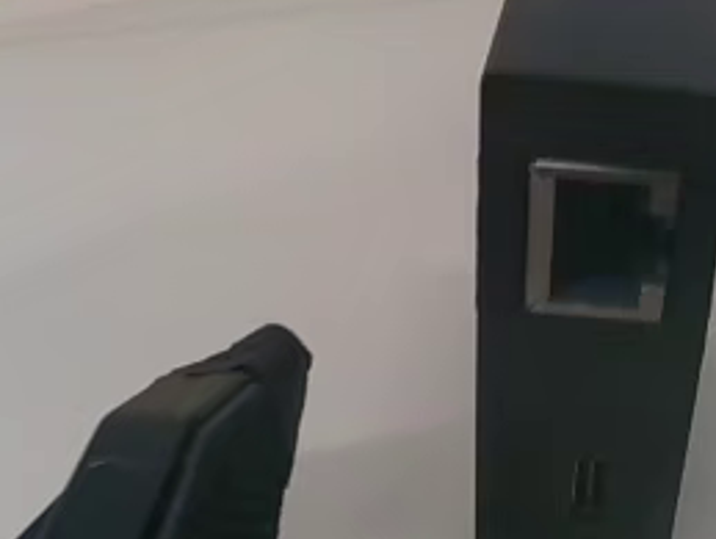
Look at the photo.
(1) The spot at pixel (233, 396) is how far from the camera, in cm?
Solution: Around 8.9 cm.
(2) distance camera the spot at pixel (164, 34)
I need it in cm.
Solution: Around 23.2 cm.
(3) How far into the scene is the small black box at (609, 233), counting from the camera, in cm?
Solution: Around 8.3 cm.
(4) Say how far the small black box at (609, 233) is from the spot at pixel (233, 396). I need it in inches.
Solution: Around 1.3 in.
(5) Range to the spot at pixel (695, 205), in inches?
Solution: Around 3.1 in.
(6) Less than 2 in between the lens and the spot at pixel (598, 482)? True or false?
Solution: False.
